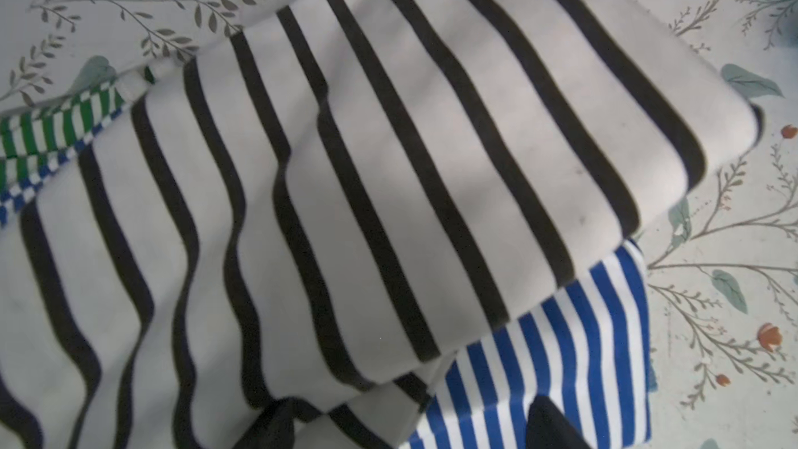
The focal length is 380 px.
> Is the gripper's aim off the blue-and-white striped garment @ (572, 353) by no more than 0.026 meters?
No.
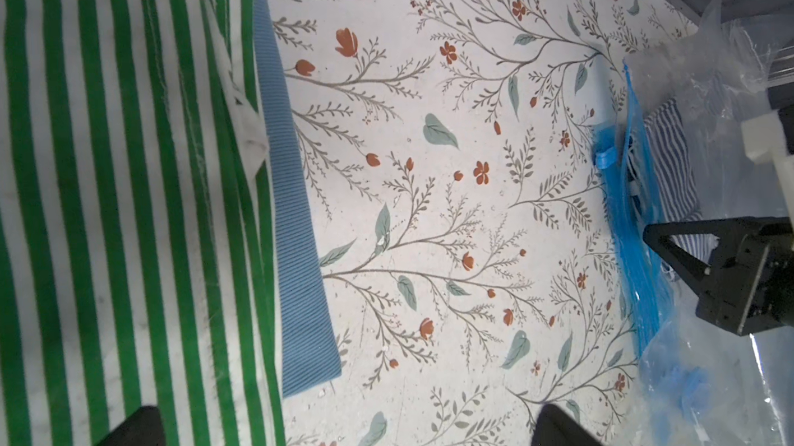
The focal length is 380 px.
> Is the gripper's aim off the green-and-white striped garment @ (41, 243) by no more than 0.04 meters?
No.
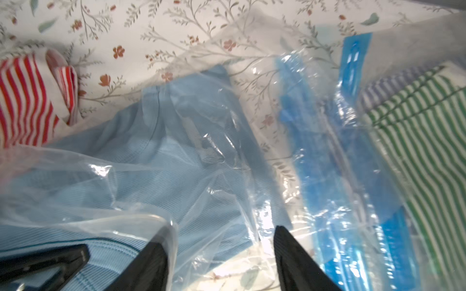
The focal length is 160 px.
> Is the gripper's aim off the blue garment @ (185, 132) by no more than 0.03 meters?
No.
